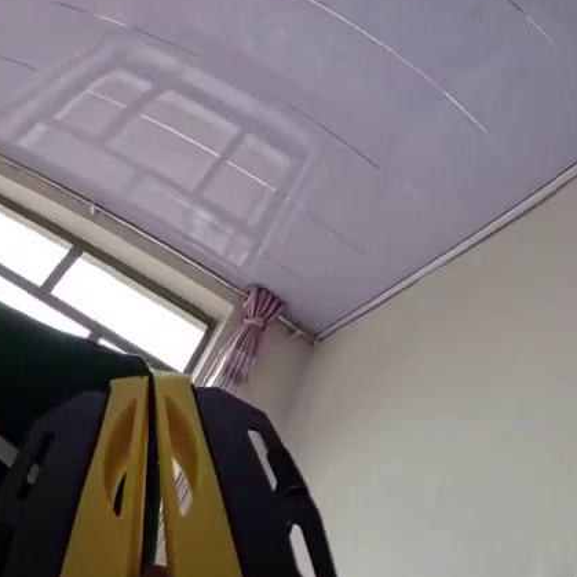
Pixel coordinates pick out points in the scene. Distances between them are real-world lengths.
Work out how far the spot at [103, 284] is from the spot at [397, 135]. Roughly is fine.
Looks like 2.1 m.
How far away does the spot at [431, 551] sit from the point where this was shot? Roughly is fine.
The spot at [431, 551] sits about 1.0 m away.
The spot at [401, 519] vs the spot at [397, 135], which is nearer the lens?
The spot at [401, 519], by the look of it.
